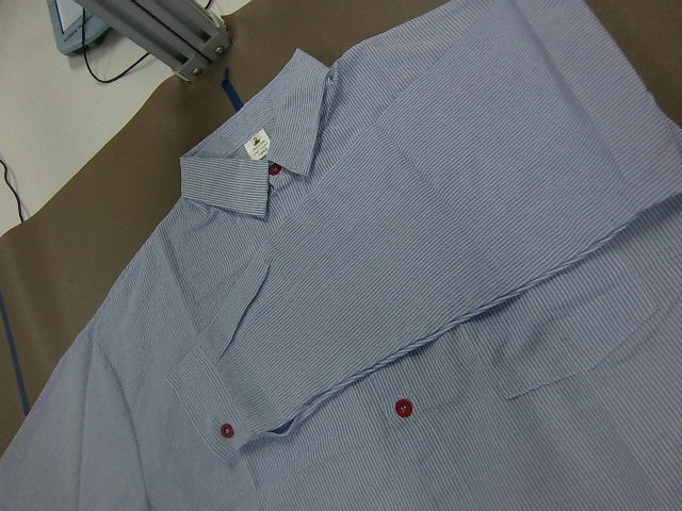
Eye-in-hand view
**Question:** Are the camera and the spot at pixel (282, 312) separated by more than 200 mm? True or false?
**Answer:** true

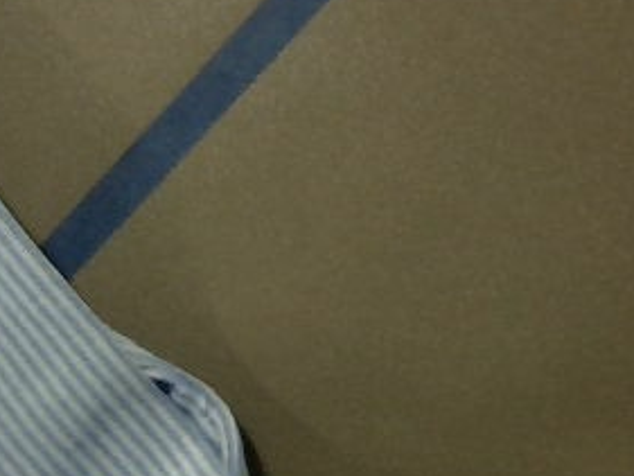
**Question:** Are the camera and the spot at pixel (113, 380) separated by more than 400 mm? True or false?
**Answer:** false

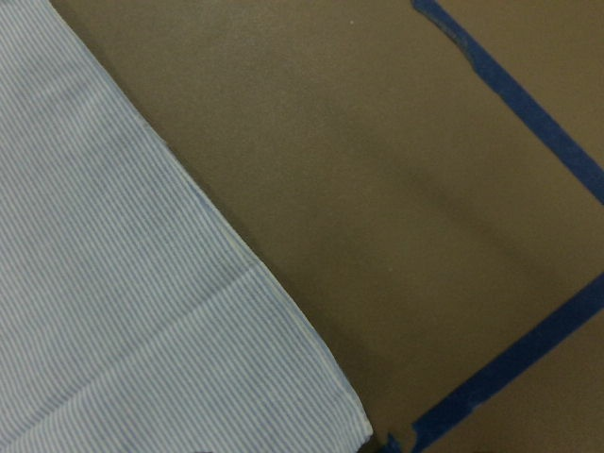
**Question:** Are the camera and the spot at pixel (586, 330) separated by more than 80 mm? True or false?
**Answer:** true

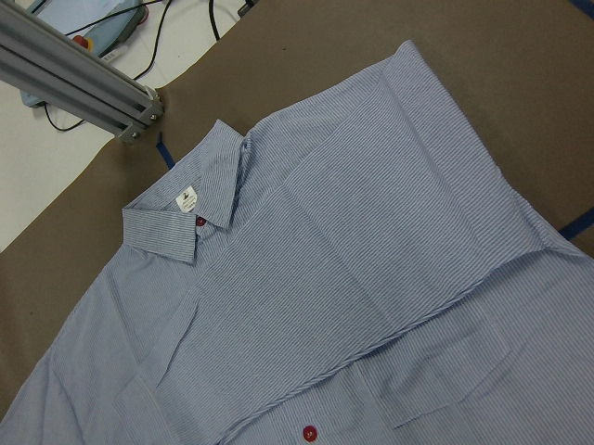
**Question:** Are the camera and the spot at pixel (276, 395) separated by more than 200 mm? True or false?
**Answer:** true

